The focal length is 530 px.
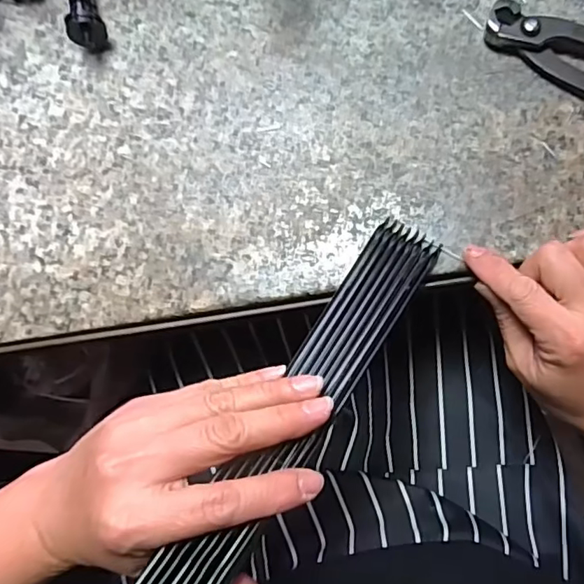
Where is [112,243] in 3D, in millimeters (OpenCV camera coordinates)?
(-96, -25, 331)

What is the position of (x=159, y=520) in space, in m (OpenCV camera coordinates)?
(-0.049, 0.090, 0.219)

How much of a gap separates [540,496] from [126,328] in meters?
0.328

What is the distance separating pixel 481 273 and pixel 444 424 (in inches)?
7.24

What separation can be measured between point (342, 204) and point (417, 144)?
0.185ft

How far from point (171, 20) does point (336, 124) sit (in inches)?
4.52

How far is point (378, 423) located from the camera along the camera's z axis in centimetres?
45.2

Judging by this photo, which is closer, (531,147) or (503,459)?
(531,147)

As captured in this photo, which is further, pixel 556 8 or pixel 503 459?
pixel 503 459

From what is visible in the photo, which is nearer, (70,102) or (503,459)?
(70,102)

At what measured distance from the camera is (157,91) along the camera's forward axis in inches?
13.37

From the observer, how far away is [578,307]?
0.253 metres

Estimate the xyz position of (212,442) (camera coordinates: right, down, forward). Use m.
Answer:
(-0.030, 0.064, 0.231)

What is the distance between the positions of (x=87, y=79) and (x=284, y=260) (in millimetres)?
156

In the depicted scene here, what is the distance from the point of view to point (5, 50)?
0.358 metres

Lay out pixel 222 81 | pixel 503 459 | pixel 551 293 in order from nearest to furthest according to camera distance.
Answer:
pixel 551 293, pixel 222 81, pixel 503 459

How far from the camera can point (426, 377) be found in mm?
430

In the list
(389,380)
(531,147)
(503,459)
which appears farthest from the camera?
(389,380)

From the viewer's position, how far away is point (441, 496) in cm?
39.4

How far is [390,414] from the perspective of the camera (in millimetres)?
442

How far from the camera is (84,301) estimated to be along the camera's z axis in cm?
32.9

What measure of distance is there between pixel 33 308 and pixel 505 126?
0.945 ft

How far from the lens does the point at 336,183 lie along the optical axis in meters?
0.314
